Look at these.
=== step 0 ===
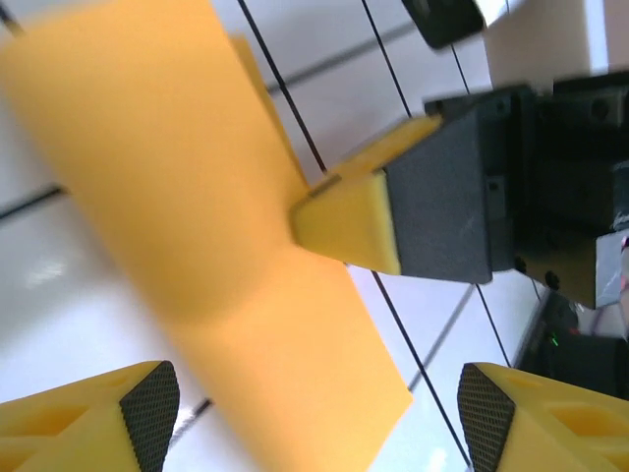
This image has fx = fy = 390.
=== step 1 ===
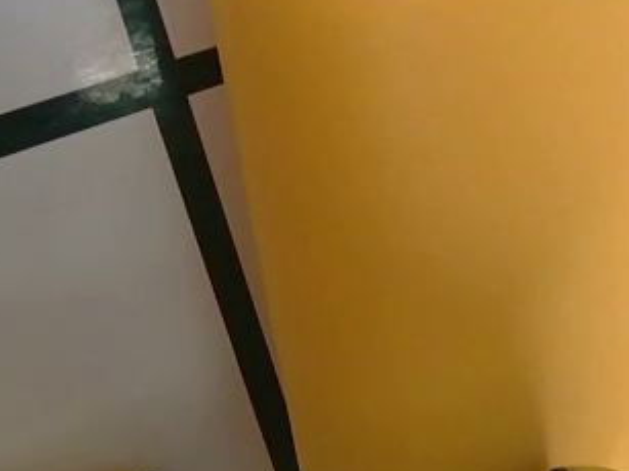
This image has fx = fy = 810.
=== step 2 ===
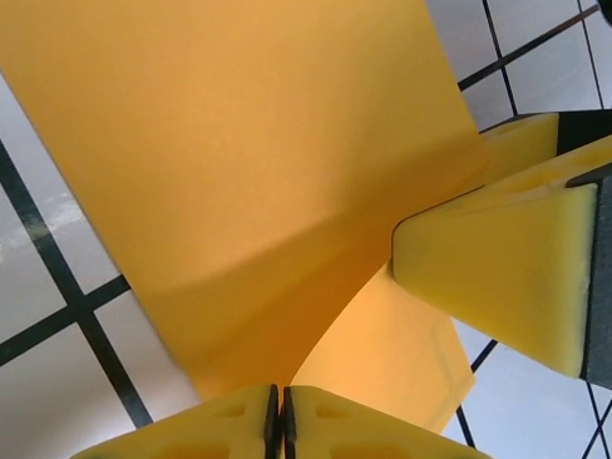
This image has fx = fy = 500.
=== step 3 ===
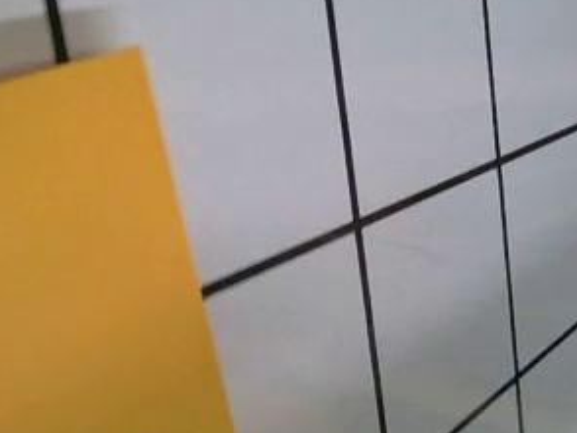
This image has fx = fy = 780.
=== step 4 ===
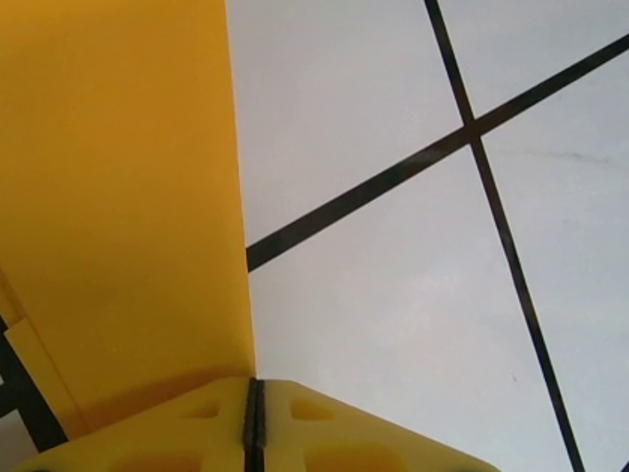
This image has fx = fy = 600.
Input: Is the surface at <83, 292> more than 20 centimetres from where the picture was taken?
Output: No
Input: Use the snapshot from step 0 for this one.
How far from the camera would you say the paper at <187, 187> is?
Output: 12.5 centimetres
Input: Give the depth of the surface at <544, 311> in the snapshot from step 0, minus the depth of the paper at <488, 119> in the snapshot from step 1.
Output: 31.3 centimetres
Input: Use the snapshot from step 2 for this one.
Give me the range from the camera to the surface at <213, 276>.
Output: 12.2 centimetres
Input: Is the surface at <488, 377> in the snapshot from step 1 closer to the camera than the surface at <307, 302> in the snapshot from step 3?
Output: Yes
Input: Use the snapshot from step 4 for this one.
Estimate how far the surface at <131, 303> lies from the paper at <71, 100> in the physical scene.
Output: 3.0 centimetres
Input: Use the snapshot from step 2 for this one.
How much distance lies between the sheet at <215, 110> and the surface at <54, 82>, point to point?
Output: 3.8 centimetres
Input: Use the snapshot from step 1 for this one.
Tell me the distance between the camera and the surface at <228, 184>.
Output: 9.0 centimetres
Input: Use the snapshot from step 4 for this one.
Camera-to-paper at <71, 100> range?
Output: 7.8 centimetres
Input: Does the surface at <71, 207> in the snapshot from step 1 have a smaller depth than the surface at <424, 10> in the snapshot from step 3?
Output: Yes
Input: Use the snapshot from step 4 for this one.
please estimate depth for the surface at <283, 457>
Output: 6.9 centimetres
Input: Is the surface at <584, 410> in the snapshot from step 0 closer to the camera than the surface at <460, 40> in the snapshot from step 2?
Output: Yes
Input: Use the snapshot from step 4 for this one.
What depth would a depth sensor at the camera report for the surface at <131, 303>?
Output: 8.5 centimetres
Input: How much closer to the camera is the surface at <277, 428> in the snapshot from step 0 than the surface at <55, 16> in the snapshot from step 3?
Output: 3.1 centimetres
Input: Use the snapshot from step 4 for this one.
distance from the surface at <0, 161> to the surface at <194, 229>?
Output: 2.9 centimetres
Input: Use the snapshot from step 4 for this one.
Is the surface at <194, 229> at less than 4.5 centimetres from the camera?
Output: No
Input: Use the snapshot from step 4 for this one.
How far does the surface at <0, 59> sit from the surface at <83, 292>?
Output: 3.3 centimetres
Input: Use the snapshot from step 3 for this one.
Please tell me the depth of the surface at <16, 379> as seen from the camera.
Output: 16.5 centimetres
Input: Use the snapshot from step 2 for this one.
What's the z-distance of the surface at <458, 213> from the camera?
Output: 10.2 centimetres
